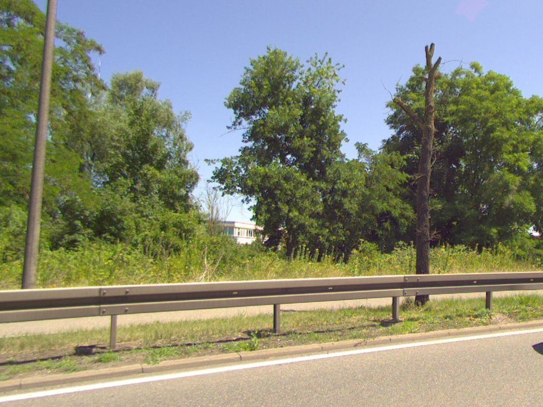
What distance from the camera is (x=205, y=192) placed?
116 ft

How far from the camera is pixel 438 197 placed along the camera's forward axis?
76.0 ft

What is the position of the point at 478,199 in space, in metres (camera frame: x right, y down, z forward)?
(10.70, -0.22, 23.30)

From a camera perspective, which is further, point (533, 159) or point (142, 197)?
point (533, 159)

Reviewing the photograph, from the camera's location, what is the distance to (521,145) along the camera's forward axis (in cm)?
2356

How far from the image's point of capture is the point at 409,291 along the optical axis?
6.71 meters

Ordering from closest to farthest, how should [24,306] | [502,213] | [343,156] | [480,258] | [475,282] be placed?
[24,306]
[475,282]
[480,258]
[343,156]
[502,213]

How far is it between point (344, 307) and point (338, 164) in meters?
14.2

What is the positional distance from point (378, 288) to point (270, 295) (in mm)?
1628

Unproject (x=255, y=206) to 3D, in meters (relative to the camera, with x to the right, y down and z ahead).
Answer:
(-0.65, 0.14, 20.93)

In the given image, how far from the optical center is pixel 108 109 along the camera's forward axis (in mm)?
25998

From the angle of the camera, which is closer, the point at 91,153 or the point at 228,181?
the point at 228,181

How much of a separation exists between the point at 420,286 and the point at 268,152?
49.6 feet

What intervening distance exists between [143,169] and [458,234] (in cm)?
1516

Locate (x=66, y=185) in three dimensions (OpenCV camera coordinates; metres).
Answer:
(-7.72, -0.65, 19.53)

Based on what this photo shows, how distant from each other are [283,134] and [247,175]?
17.5 ft

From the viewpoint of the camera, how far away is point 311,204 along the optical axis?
2007 centimetres

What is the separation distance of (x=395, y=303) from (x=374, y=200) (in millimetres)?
13972

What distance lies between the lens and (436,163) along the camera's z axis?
24.1m

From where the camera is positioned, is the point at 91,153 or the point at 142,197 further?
the point at 91,153

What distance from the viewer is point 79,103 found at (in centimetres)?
2078

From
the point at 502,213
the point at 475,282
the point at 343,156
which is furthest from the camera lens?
the point at 502,213

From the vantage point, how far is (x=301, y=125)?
20884mm
